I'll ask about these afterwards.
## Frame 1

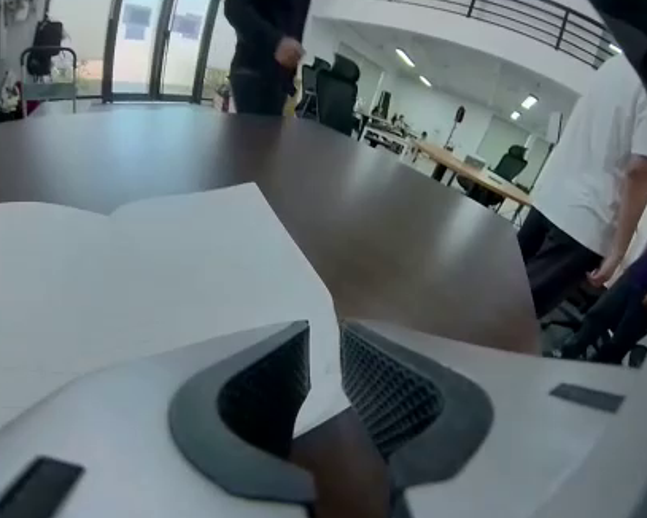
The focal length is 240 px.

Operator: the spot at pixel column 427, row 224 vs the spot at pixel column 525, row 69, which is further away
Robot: spot at pixel column 525, row 69
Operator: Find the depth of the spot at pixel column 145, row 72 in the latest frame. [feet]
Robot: 8.3
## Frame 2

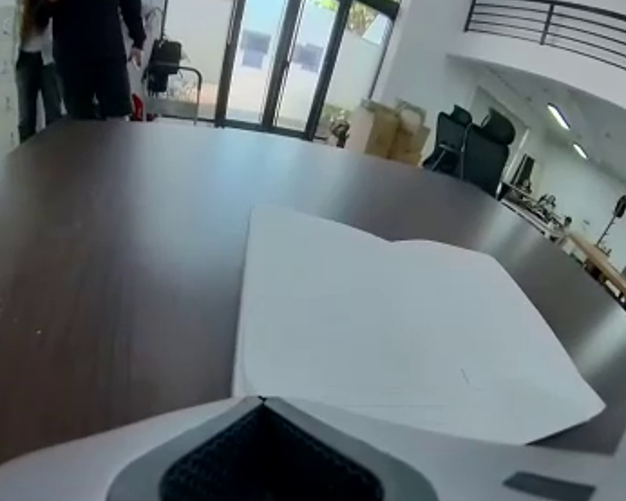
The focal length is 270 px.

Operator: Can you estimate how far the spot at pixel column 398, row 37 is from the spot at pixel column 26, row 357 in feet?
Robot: 18.3
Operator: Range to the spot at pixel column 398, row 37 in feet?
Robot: 13.0
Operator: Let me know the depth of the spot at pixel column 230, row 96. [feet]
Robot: 12.3
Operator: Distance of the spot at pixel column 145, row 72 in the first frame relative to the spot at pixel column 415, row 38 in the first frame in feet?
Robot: 16.3
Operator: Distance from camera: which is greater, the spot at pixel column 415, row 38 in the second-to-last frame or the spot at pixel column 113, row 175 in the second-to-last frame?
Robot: spot at pixel column 415, row 38 in the second-to-last frame
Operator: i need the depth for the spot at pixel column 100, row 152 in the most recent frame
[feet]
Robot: 1.0
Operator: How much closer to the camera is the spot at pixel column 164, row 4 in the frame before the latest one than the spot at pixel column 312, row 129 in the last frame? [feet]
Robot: 8.9
